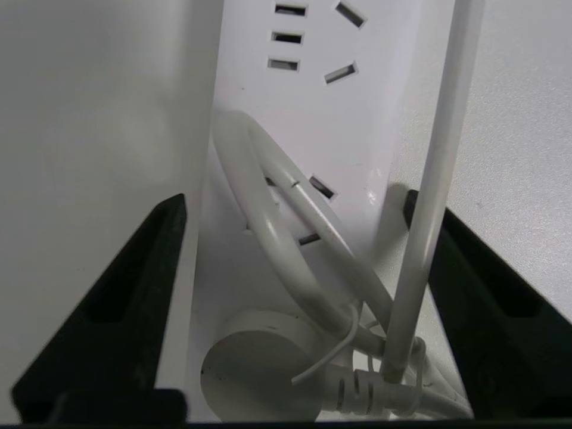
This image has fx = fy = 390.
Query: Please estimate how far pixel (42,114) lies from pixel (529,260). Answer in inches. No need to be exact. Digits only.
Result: 7
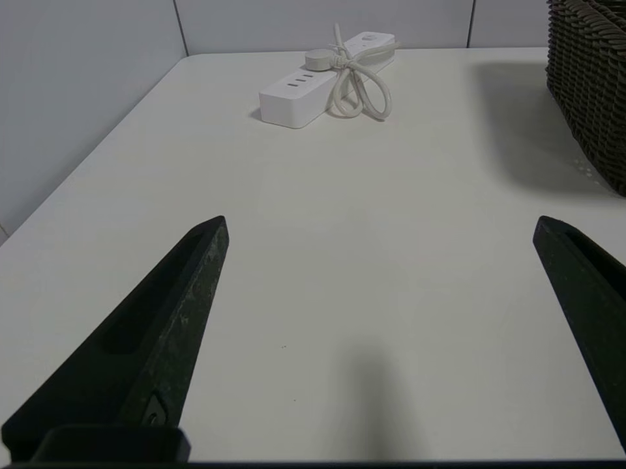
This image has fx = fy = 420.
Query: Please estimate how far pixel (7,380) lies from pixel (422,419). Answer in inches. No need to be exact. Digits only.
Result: 8
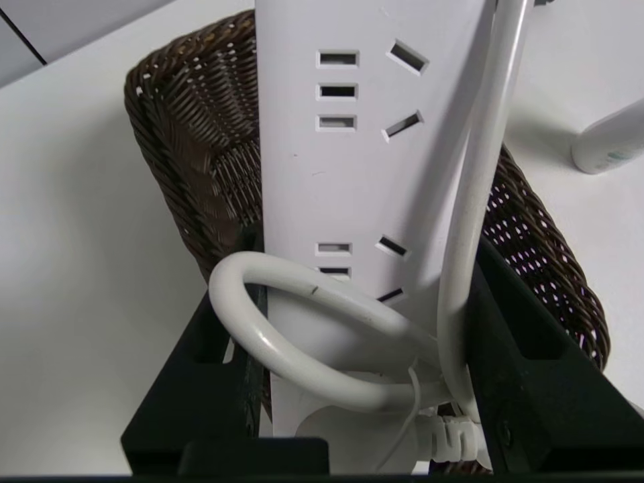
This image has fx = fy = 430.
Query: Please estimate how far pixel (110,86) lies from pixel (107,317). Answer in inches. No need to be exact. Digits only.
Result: 8
